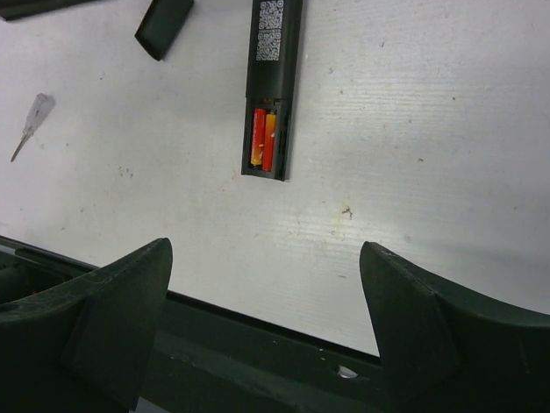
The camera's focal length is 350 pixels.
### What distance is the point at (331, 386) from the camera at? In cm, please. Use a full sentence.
Measured from the camera, the point at (331, 386) is 27.9 cm away.

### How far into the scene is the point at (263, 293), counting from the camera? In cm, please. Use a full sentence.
The z-distance from the camera to the point at (263, 293) is 29.8 cm.

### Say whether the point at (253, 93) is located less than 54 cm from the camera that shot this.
yes

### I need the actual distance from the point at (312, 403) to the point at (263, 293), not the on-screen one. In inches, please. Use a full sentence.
A straight line from the point at (312, 403) to the point at (263, 293) would be 4.0 in long.

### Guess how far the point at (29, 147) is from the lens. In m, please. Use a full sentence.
The camera is separated from the point at (29, 147) by 0.439 m.

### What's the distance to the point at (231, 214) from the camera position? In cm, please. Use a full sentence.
Along the camera's viewing axis, the point at (231, 214) is 30.2 cm out.

